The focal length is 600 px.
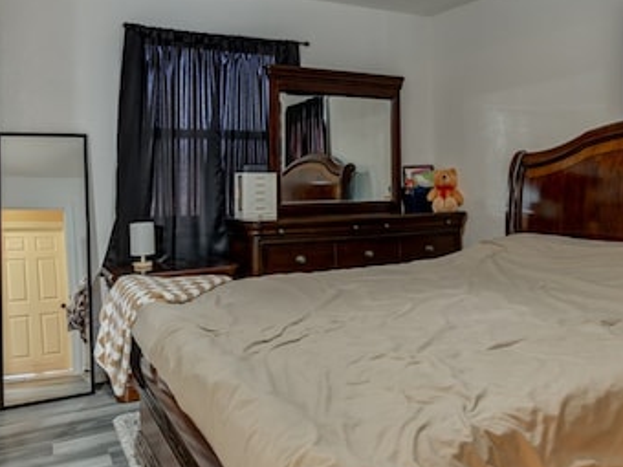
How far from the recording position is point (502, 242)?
3241 millimetres

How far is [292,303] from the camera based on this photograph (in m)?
2.43

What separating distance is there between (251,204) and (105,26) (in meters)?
1.47

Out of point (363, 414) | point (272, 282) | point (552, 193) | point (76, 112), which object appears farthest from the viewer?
point (76, 112)

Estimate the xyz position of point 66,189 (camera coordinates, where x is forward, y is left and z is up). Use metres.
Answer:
(3.97, 1.48, 0.29)

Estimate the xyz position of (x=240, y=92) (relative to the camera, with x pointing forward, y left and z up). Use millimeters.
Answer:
(4236, 479, 991)

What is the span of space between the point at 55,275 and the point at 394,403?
309 cm

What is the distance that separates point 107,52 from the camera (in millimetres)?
3992

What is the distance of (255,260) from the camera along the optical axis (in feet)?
13.0

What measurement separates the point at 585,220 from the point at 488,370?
190 cm

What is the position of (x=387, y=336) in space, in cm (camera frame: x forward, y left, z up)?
(195, -25, -33)

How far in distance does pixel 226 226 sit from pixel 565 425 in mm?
3209

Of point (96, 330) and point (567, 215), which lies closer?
point (567, 215)

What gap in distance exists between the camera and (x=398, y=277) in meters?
2.90

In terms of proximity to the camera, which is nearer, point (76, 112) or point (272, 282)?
point (272, 282)

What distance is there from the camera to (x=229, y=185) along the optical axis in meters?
4.28

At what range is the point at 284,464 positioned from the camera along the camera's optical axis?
119 centimetres

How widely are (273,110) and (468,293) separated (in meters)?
2.29

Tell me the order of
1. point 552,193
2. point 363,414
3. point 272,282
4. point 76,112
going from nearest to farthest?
1. point 363,414
2. point 272,282
3. point 552,193
4. point 76,112

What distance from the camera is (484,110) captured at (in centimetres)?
428

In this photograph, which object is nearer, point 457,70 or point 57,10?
point 57,10

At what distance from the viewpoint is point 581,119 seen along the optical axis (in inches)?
135

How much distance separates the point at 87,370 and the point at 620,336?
3.27 m
